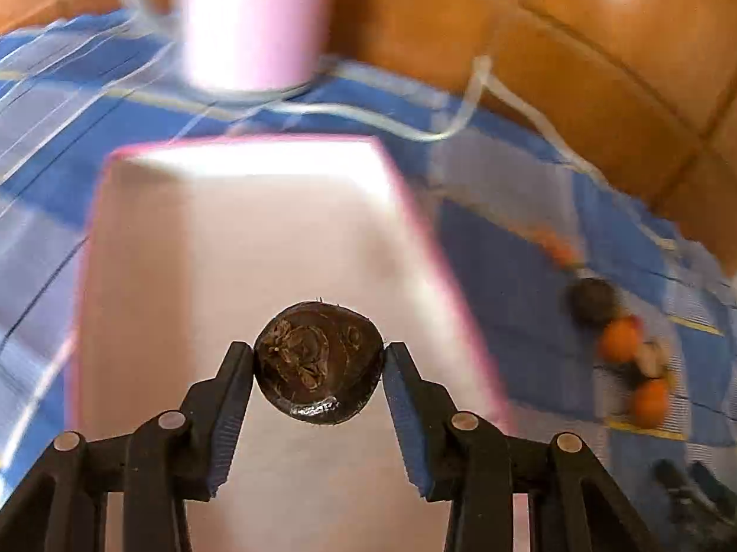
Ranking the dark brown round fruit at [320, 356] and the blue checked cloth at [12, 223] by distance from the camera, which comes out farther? The blue checked cloth.
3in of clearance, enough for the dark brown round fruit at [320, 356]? Yes.
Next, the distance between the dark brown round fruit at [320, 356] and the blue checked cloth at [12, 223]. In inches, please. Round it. 10in.
